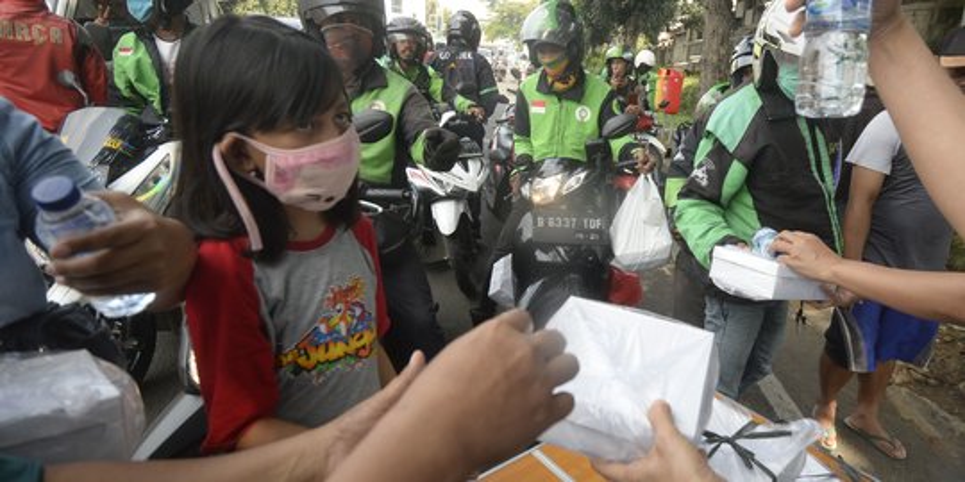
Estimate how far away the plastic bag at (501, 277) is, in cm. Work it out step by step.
Edges: (505, 255), (505, 308)
Actual span: about 25.3 cm
Span in pixels = 308 - 255 = 53 px
Focal length: about 570 px
Depth = focal length * actual span / span in pixels = 570 * 25.3 / 53 = 272.1 cm
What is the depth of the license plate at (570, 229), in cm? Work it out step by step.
Edges: (531, 224), (609, 227)
Actual span: about 33.9 cm
Span in pixels = sqrt((609 - 531)^2 + (227 - 224)^2) = 78 px
Depth = focal length * actual span / span in pixels = 570 * 33.9 / 78 = 247.7 cm
